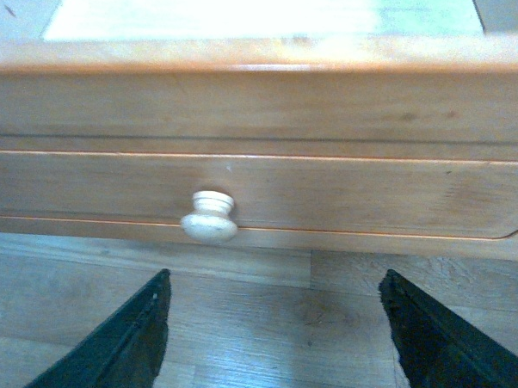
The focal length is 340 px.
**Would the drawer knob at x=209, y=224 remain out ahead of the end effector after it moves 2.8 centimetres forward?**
yes

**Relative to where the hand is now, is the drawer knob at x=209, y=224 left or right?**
left

